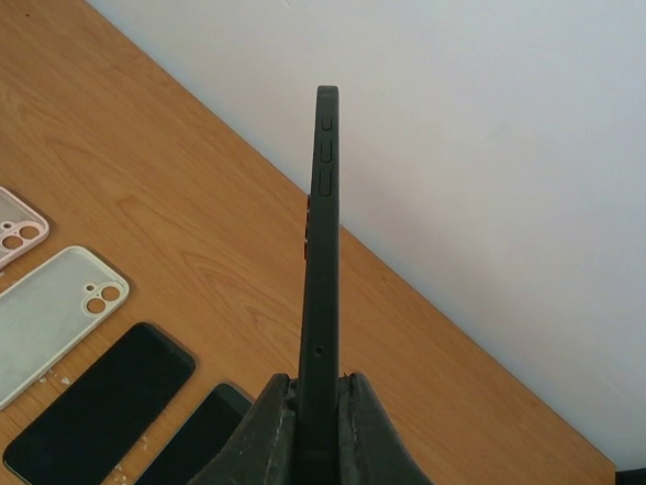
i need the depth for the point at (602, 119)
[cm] Approx. 38.1 cm.
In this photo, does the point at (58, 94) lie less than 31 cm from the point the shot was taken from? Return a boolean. False
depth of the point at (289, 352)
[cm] Approx. 45.7 cm.
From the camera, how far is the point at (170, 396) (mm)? Approx. 376 mm.
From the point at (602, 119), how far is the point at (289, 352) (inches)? Approx. 14.5 in.
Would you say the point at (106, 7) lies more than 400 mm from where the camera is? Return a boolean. True
